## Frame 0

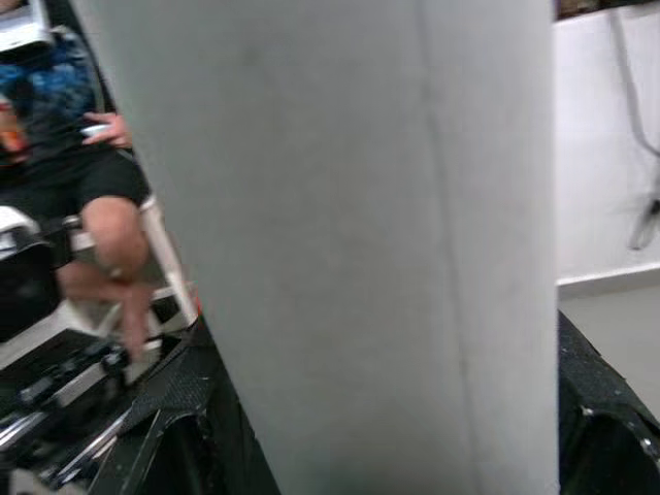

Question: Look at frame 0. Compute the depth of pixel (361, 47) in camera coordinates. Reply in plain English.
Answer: Pixel (361, 47) sits 4.0 centimeters from the camera.

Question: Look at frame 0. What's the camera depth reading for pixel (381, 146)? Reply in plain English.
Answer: The distance from the camera to pixel (381, 146) is 4.3 centimeters.

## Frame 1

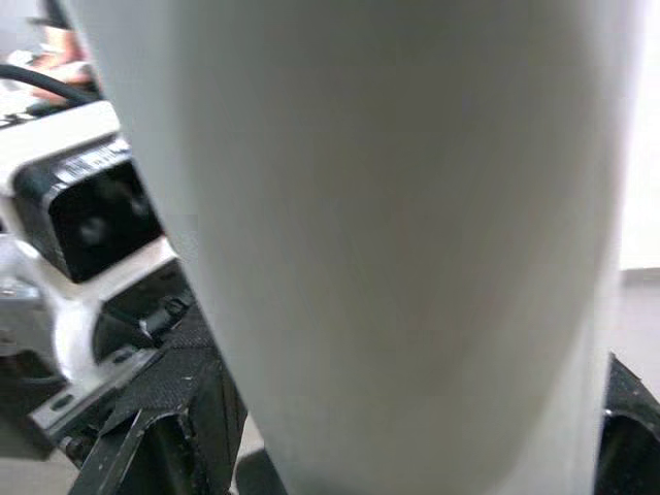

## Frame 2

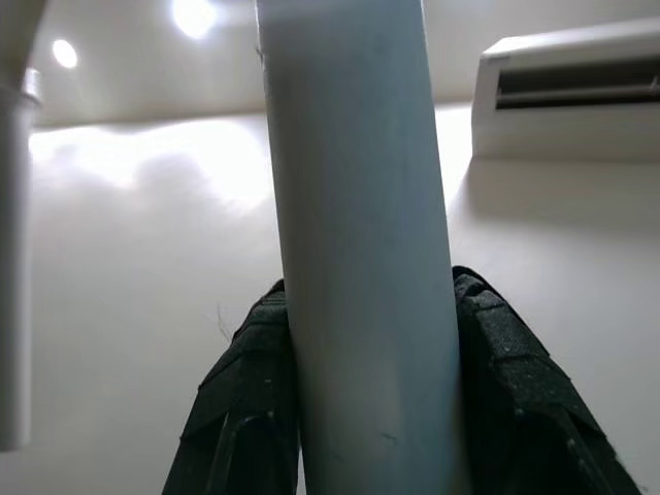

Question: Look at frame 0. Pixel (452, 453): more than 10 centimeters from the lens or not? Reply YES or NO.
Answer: NO.

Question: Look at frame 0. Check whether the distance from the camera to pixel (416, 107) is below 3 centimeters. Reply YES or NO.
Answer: NO.

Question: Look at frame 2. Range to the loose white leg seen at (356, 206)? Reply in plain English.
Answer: The distance between the lens and the loose white leg seen at (356, 206) is 6.5 centimeters.

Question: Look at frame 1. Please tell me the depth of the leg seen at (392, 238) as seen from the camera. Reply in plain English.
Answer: Along the camera's viewing axis, the leg seen at (392, 238) is 4.5 centimeters out.

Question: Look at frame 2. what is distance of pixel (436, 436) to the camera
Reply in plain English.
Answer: The range from the camera to pixel (436, 436) is 6.7 centimeters.

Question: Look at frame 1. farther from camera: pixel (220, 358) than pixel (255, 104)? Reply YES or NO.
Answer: YES.

